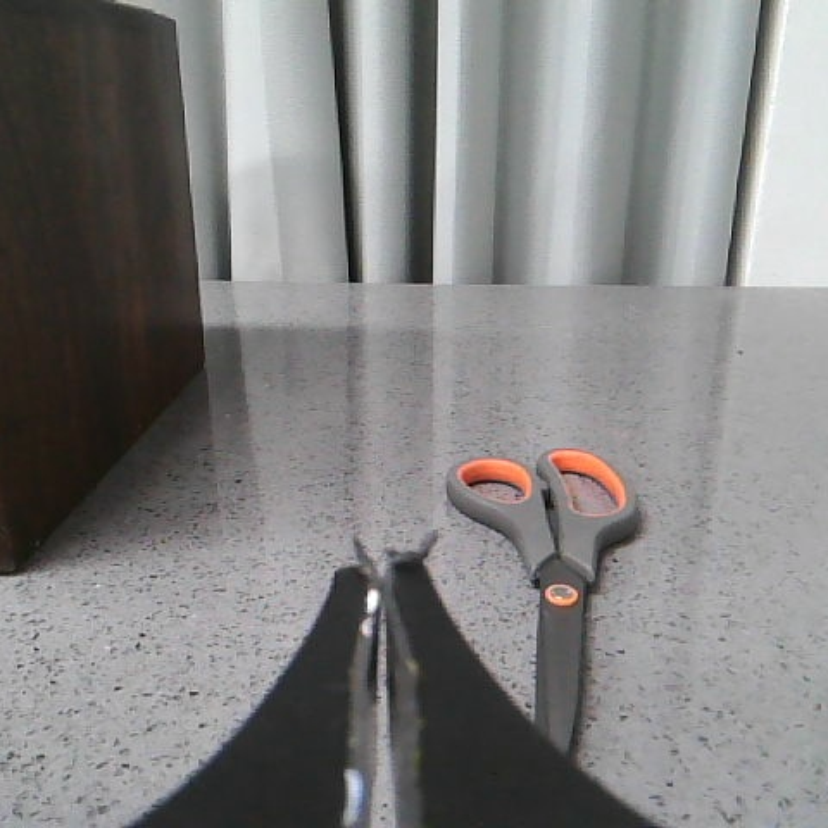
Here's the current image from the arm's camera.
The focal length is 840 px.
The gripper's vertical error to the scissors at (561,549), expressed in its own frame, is 9.1 cm down.
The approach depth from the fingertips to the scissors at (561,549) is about 17.1 cm.
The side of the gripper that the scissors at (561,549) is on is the right.
